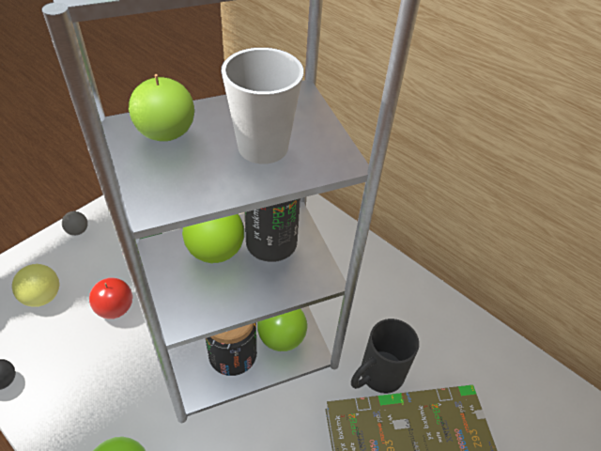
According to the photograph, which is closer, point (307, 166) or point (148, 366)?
point (307, 166)

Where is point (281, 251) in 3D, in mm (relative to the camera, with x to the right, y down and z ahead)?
(-24, 32, 654)

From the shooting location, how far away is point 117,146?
511 mm

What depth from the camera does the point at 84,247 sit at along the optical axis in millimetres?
926

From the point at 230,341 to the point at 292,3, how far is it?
0.533m

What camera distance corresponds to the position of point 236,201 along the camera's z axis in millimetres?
471

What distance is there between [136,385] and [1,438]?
1.124 m

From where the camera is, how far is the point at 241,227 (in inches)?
25.29

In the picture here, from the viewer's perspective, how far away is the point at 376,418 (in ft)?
2.387

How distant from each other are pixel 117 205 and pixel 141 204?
5.7cm

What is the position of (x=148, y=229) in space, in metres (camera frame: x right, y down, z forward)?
(-0.127, 0.004, 0.447)

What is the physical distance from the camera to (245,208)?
47.3cm

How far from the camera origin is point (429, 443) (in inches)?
27.90

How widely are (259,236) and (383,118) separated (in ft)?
0.791

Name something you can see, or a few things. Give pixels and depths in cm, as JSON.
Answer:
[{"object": "mug", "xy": [392, 347], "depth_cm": 80.2}, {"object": "ball", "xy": [74, 223], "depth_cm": 91.3}, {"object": "cup", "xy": [262, 110], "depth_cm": 44.8}]

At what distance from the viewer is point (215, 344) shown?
0.708 meters

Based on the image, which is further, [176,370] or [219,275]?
[176,370]
